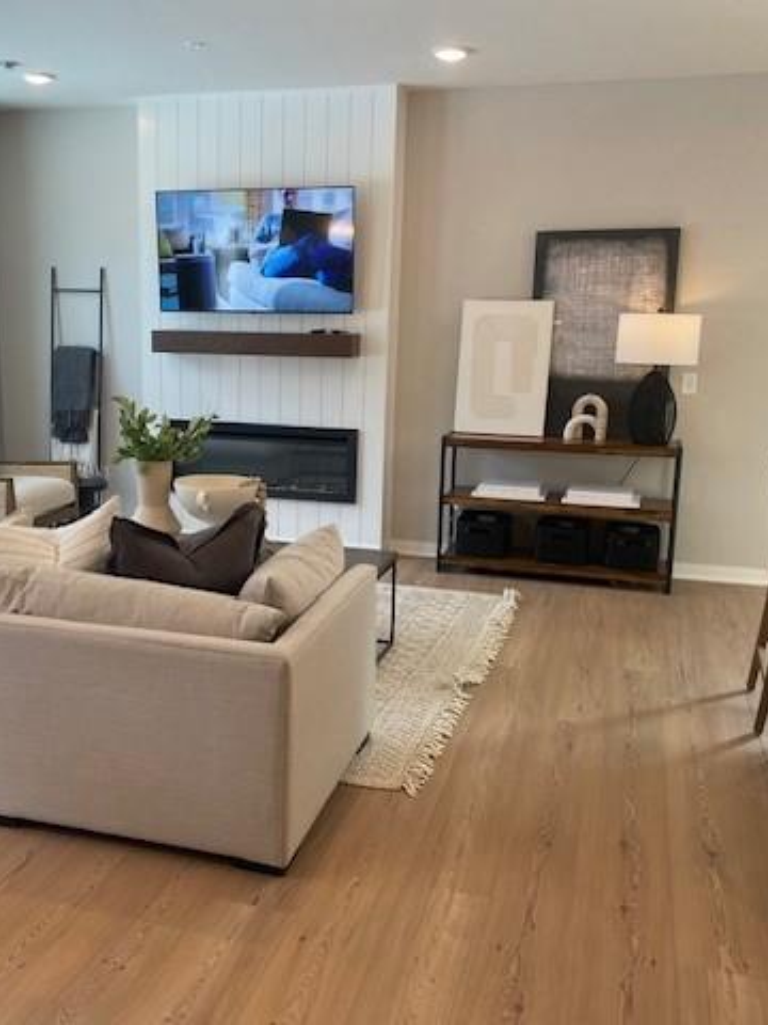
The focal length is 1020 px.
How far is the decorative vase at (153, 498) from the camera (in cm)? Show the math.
Edges: (156, 461), (157, 531)
Real size ≈ 26.1 cm
Size in pixels = √((157 − 156)² + (531 − 461)²) = 70 px
Distance = focal length × real size ÷ size in pixels = 1020 × 26.1 ÷ 70 = 380.3 cm
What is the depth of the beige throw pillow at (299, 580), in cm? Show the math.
Edges: (261, 604), (337, 528)
Real size ≈ 29.4 cm
Size in pixels = √((337 − 261)² + (604 − 528)²) = 107 px
Distance = focal length × real size ÷ size in pixels = 1020 × 29.4 ÷ 107 = 280.3 cm
